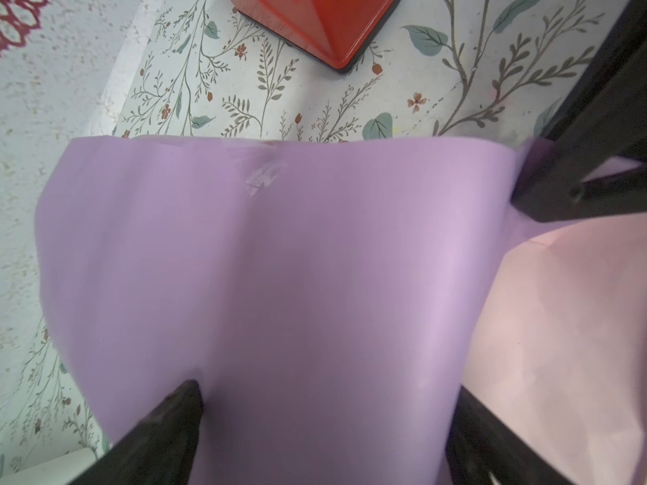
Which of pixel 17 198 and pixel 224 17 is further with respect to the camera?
pixel 17 198

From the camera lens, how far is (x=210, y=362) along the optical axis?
9.9 cm

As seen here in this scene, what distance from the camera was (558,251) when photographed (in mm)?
109

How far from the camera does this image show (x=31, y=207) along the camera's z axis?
12.97 inches

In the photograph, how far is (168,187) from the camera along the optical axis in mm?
112

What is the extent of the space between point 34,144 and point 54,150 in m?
0.02

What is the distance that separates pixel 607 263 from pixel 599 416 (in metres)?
0.05

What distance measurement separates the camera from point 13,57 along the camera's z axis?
287 mm

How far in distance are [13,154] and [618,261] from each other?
510 mm

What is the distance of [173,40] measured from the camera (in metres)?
0.30

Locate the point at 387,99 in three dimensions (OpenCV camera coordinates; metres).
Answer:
(0.038, -0.080, 0.161)

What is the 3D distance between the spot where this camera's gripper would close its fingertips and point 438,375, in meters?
0.04

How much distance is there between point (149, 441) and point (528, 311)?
0.14 meters

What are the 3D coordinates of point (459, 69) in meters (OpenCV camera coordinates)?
(0.073, -0.087, 0.143)

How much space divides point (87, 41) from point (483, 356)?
1.608 ft

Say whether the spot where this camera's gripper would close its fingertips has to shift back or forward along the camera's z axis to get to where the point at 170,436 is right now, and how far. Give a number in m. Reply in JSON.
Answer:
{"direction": "back", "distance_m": 0.020}

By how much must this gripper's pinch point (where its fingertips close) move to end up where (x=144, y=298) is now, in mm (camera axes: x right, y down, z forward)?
(-72, -29, 13)

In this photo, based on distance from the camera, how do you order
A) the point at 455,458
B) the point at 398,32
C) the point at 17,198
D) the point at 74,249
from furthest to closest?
the point at 17,198, the point at 398,32, the point at 74,249, the point at 455,458

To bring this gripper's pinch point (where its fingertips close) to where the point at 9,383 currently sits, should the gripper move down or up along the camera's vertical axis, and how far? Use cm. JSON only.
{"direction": "down", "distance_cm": 11.8}

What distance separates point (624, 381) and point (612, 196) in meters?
0.07

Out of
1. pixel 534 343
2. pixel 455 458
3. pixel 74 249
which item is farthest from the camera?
pixel 74 249

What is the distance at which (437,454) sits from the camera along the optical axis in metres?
0.07

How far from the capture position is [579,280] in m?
0.10

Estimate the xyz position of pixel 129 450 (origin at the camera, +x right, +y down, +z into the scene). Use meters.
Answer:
(-0.046, 0.046, 0.066)

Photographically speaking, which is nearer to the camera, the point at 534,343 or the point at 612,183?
the point at 612,183

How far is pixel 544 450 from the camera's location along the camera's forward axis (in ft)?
0.34

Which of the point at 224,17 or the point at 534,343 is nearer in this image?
the point at 534,343
